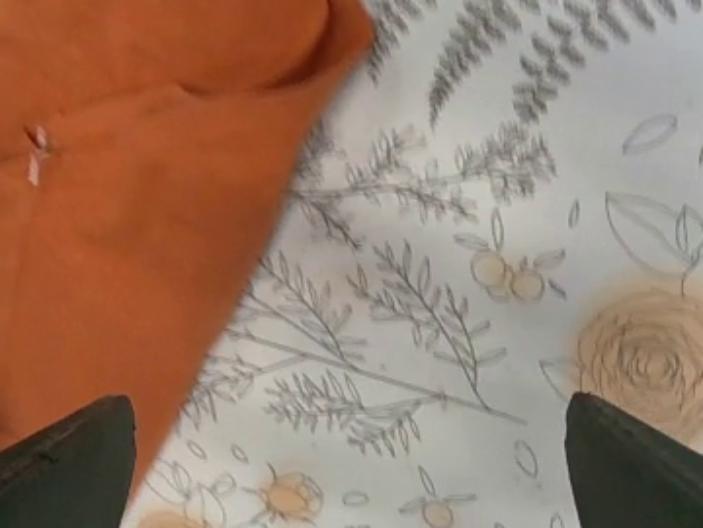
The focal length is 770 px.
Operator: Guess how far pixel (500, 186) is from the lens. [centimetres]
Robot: Roughly 19.0 cm from the viewpoint.
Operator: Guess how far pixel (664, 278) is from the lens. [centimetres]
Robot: Roughly 18.3 cm from the viewpoint.
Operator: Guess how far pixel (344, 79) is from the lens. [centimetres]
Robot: Roughly 19.6 cm from the viewpoint.
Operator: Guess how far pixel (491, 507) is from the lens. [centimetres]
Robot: Roughly 21.5 cm from the viewpoint.
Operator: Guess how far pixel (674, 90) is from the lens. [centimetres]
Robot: Roughly 17.1 cm from the viewpoint.
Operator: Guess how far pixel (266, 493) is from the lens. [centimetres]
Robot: Roughly 24.1 cm from the viewpoint.
